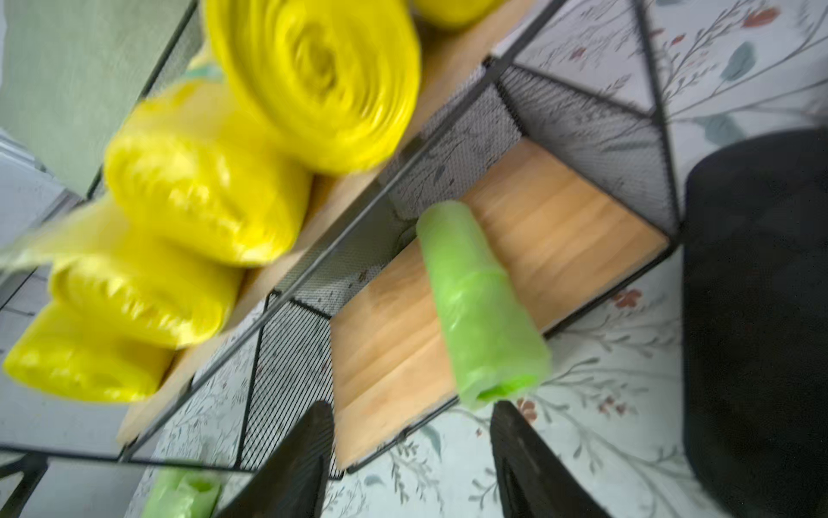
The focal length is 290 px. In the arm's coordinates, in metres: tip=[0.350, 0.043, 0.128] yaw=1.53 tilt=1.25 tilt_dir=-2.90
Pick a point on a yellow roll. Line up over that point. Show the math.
Yellow roll: pixel (320, 61)
Spot straight below the gripper: (548, 458)
Error right in the picture ≈ 0.035 m, ignoring height (the point only appears left of the landing spot because of the viewpoint)
Error up in the picture ≈ 0.055 m
Picture right, in the arm's axes = (cos(yaw), sin(yaw)) = (cos(1.53), sin(1.53)) = (0.041, 0.999)
Picture up, in the arm's axes = (-sin(yaw), cos(yaw)) = (-0.999, 0.041)
Move = error right * picture right + error up * picture up = 0.035 * (0.041, 0.999) + 0.055 * (-0.999, 0.041) = (-0.054, 0.037) m
Target = tip + move = (0.350, 0.043) + (-0.054, 0.037) = (0.296, 0.080) m
Length of the move = sqrt((-0.054)^2 + 0.037^2) = 0.065 m
Already lined up (within 0.02 m)? 0.065 >= 0.02, so no
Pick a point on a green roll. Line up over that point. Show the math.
Green roll: pixel (498, 351)
Spot straight below the gripper: (548, 458)
Error right in the picture ≈ 0.007 m, ignoring height (the point only appears left of the landing spot because of the viewpoint)
Error up in the picture ≈ 0.038 m
Picture right, in the arm's axes = (cos(yaw), sin(yaw)) = (cos(1.53), sin(1.53)) = (0.041, 0.999)
Picture up, in the arm's axes = (-sin(yaw), cos(yaw)) = (-0.999, 0.041)
Move = error right * picture right + error up * picture up = 0.007 * (0.041, 0.999) + 0.038 * (-0.999, 0.041) = (-0.038, 0.009) m
Target = tip + move = (0.350, 0.043) + (-0.038, 0.009) = (0.312, 0.052) m
Length of the move = sqrt((-0.038)^2 + 0.009^2) = 0.039 m
Already lined up (within 0.02 m)? 0.039 >= 0.02, so no
